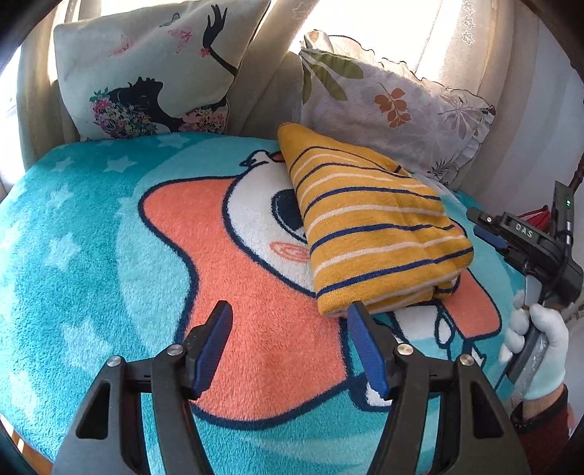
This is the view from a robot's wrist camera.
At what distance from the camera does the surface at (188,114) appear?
About 11.7 inches.
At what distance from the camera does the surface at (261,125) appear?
About 16.3 inches.
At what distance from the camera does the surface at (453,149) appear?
About 15.2 inches.
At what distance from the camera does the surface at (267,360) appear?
About 5.7 inches.
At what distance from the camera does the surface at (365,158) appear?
About 11.0 inches.
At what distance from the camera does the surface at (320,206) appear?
About 7.8 inches.
